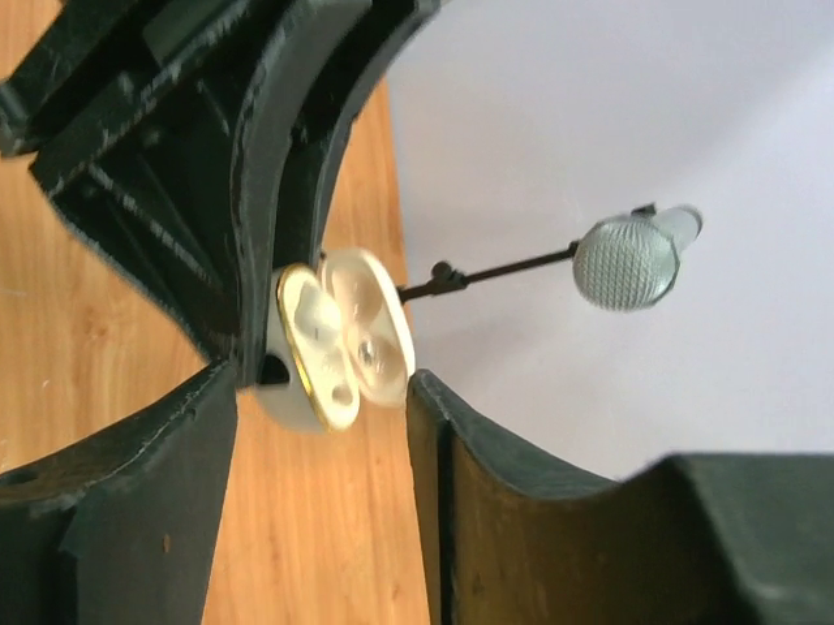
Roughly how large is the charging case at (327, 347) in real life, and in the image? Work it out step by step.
Actual size ~ 5.2 cm
Edges: (299, 264), (353, 422)
Size in the image = sqrt((353 - 299)**2 + (422 - 264)**2) = 167 px
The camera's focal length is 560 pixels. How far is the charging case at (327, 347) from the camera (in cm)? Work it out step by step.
Distance = focal length * actual size / size in the image = 560 * 5.2 / 167 = 17.4 cm
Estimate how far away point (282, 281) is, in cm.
16.4
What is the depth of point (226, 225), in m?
0.143
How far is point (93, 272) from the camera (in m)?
0.449
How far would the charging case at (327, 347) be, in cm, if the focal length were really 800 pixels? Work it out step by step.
Distance = focal length * actual size / size in the image = 800 * 5.2 / 167 = 24.9 cm
